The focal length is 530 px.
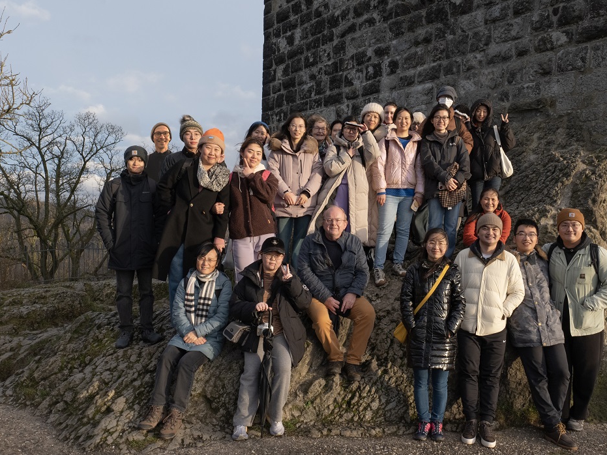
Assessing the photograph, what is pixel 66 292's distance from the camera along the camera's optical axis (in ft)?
25.5

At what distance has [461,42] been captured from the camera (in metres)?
7.21

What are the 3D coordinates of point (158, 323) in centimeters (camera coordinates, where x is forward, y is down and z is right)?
(543, 97, -145)

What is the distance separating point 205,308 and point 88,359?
149cm

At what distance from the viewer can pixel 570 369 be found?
4.24m

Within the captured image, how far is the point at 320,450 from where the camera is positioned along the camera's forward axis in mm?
3729

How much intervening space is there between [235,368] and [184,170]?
1.81 m

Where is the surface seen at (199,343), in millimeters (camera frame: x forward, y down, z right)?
(4258, 917, -816)

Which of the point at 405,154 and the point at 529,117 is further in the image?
the point at 529,117

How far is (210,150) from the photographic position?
15.7ft

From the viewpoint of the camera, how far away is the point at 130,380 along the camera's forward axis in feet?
14.8

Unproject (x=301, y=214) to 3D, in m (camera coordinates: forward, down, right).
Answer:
(5.28, -0.12, -0.02)

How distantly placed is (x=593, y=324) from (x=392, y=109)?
3.24 meters

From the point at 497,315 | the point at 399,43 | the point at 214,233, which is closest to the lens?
the point at 497,315

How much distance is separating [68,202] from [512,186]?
45.8 ft

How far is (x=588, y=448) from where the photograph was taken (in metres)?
3.81

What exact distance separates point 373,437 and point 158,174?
11.1 ft

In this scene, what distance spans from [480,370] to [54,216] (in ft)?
50.5

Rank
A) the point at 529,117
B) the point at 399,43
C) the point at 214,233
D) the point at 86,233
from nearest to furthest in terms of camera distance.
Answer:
the point at 214,233, the point at 529,117, the point at 399,43, the point at 86,233

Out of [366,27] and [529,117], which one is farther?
[366,27]

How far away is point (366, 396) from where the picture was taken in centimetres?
424

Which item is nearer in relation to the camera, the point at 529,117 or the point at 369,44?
the point at 529,117

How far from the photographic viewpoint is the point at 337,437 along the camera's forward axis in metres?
3.96
